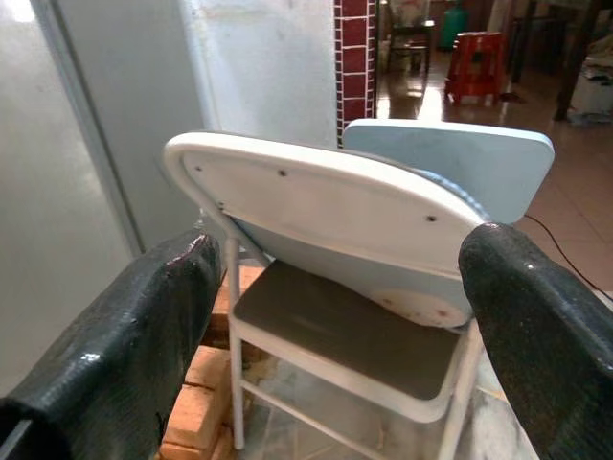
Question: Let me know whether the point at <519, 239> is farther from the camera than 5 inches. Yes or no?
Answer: no

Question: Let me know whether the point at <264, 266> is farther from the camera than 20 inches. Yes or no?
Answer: yes

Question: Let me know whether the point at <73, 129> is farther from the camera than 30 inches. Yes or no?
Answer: no

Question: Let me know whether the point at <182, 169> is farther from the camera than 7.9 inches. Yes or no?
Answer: yes

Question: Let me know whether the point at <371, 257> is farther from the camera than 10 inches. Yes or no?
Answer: yes

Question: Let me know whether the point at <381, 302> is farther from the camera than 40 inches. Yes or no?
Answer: no

